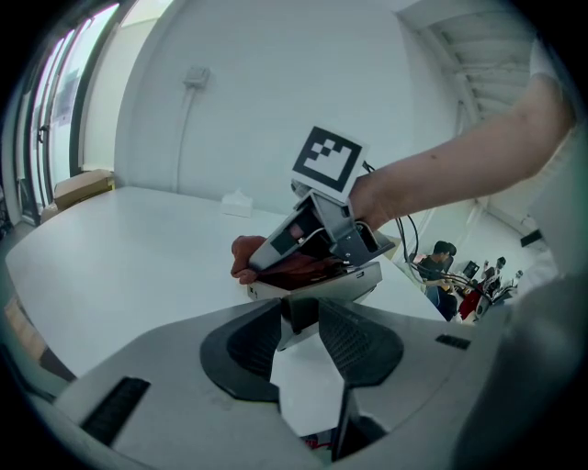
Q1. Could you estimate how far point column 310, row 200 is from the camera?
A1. 133 mm

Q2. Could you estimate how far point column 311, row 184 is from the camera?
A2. 118 mm

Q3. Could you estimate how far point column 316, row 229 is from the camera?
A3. 149 mm

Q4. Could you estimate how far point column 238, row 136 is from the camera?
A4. 465 mm

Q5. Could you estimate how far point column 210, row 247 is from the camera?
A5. 268 mm

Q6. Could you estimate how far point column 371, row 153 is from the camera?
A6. 632 mm

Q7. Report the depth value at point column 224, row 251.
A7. 270 mm

